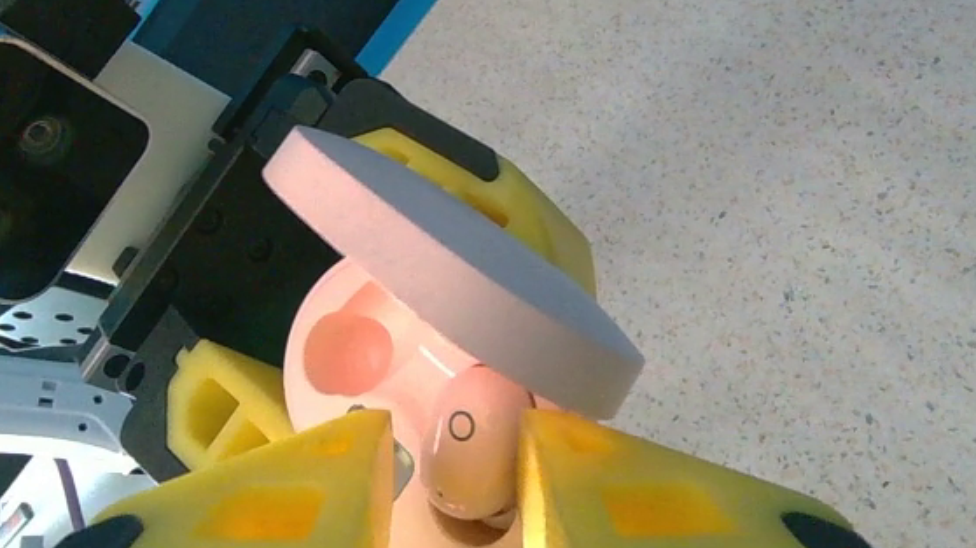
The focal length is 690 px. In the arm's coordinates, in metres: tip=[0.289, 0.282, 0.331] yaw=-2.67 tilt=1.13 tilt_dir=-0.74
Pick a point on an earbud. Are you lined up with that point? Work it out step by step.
Earbud: at (469, 449)
Where the gripper would land, going straight down: (457, 443)
Error right in the picture: about 0.003 m
Error up in the picture: about -0.001 m
Picture right, in the arm's axes = (cos(yaw), sin(yaw)) = (cos(-2.67), sin(-2.67)) = (-0.891, -0.454)
Picture up, in the arm's axes = (-sin(yaw), cos(yaw)) = (0.454, -0.891)
Move = error right * picture right + error up * picture up = 0.003 * (-0.891, -0.454) + (-0.001) * (0.454, -0.891) = (-0.003, 0.000) m
Target = tip + move = (0.289, 0.282) + (-0.003, 0.000) = (0.286, 0.282) m
Distance to move = sqrt((-0.003)^2 + 0.000^2) = 0.003 m
Lined up (within 0.02 m)? 0.003 < 0.02, so yes
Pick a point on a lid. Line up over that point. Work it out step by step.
Lid: at (446, 261)
Where the gripper would land, going straight down: (457, 443)
Error right in the picture: about 0.014 m
Error up in the picture: about 0.016 m
Picture right, in the arm's axes = (cos(yaw), sin(yaw)) = (cos(-2.67), sin(-2.67)) = (-0.891, -0.454)
Picture up, in the arm's axes = (-sin(yaw), cos(yaw)) = (0.454, -0.891)
Move = error right * picture right + error up * picture up = 0.014 * (-0.891, -0.454) + 0.016 * (0.454, -0.891) = (-0.005, -0.021) m
Target = tip + move = (0.289, 0.282) + (-0.005, -0.021) = (0.284, 0.261) m
Distance to move = sqrt((-0.005)^2 + (-0.021)^2) = 0.022 m
Already lined up (within 0.02 m)? 0.022 >= 0.02, so no
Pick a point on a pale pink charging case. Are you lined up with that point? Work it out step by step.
Pale pink charging case: at (434, 295)
Where the gripper would land, going straight down: (457, 443)
Error right in the picture: about 0.011 m (as if seen from straight overhead; perspective puts the point's pixel left of the landing spot)
Error up in the picture: about 0.012 m
Picture right, in the arm's axes = (cos(yaw), sin(yaw)) = (cos(-2.67), sin(-2.67)) = (-0.891, -0.454)
Picture up, in the arm's axes = (-sin(yaw), cos(yaw)) = (0.454, -0.891)
Move = error right * picture right + error up * picture up = 0.011 * (-0.891, -0.454) + 0.012 * (0.454, -0.891) = (-0.004, -0.016) m
Target = tip + move = (0.289, 0.282) + (-0.004, -0.016) = (0.285, 0.266) m
Distance to move = sqrt((-0.004)^2 + (-0.016)^2) = 0.016 m
Lined up (within 0.02 m)? 0.016 < 0.02, so yes
